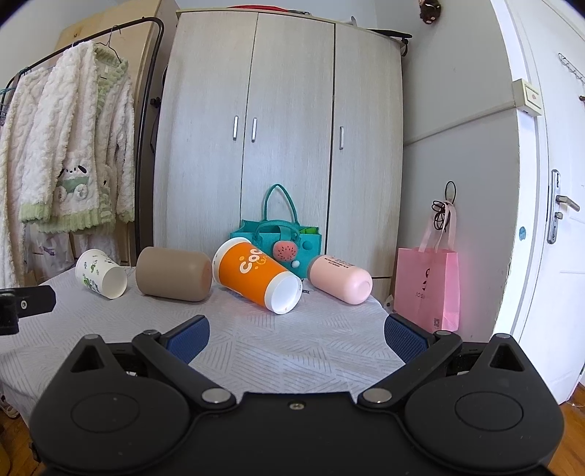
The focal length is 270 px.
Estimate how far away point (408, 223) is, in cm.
112.5
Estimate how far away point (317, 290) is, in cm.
48.7
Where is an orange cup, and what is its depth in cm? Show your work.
Location: (240, 266)
Endpoints: (246, 297), (268, 256)
Span in pixels = sqrt((268 - 246)^2 + (297 - 256)^2) = 47 px
True span: about 6.8 cm
Depth = focal length * true span / span in pixels = 270 * 6.8 / 47 = 39.1 cm
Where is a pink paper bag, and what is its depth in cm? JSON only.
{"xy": [427, 275], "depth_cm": 86.2}
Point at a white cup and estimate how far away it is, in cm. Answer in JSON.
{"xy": [98, 273], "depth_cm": 32.7}
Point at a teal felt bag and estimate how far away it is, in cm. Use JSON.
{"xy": [297, 243], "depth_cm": 87.4}
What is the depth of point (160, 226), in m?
0.967
